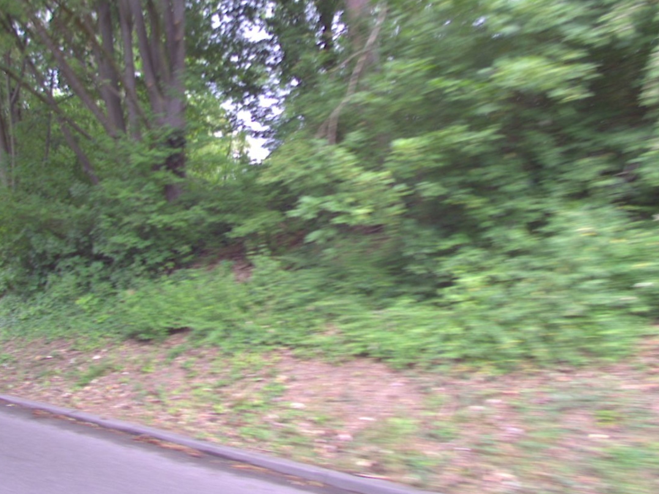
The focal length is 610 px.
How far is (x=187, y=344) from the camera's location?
22.8 ft

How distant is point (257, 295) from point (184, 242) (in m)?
3.05

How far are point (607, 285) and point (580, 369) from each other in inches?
25.4

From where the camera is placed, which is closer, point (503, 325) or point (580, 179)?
point (503, 325)

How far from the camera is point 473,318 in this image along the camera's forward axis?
217 inches

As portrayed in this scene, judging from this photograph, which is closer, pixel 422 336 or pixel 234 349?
pixel 422 336

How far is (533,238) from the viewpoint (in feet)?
19.2

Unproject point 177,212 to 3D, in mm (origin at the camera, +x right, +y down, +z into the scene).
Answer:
(-2423, -542, 9498)

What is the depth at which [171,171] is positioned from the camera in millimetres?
10188

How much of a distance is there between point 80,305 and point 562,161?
6.68 metres

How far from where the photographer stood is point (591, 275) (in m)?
5.29

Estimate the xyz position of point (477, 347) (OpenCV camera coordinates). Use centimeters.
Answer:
(120, 82, 535)

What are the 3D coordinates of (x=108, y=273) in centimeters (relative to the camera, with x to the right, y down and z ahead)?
(-353, 42, 936)

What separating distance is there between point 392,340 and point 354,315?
0.76m

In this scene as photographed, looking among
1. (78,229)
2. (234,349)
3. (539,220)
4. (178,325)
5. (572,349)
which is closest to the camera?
(572,349)

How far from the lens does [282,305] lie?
700cm

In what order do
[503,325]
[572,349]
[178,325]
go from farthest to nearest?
[178,325] > [503,325] > [572,349]

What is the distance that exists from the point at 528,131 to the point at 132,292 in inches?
228

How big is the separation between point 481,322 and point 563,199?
143cm

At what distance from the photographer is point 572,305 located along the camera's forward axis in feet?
17.1

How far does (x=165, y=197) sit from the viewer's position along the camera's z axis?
10.2m

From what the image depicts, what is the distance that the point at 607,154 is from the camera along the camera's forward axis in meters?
6.51
